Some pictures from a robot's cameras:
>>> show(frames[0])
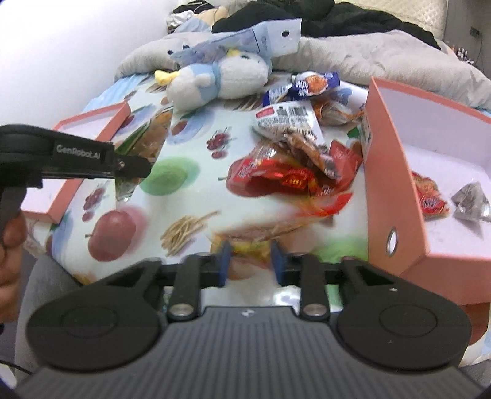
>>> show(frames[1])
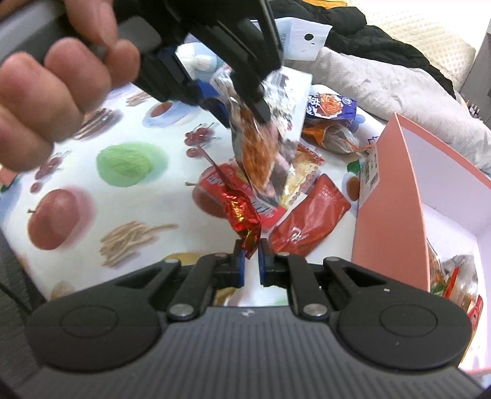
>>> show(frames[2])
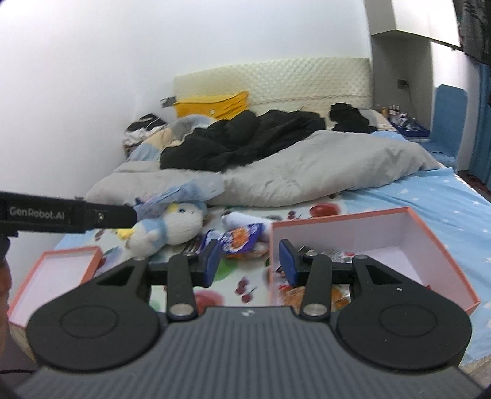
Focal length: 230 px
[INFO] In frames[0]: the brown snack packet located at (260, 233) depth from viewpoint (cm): 26.6
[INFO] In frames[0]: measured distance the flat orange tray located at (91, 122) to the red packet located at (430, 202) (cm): 76.9
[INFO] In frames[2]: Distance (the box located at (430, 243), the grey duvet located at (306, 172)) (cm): 46.6
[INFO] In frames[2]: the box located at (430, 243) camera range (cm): 34.9
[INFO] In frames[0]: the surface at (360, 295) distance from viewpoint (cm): 5.9
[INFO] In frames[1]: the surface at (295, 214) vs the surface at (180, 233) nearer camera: surface at (180, 233)
